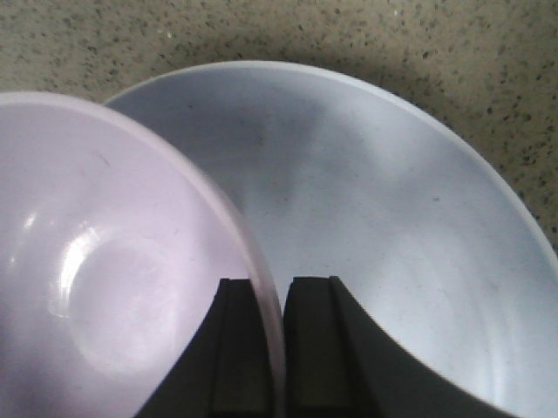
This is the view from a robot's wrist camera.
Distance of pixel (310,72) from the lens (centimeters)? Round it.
15 cm
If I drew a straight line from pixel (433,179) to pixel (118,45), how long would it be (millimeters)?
156 mm
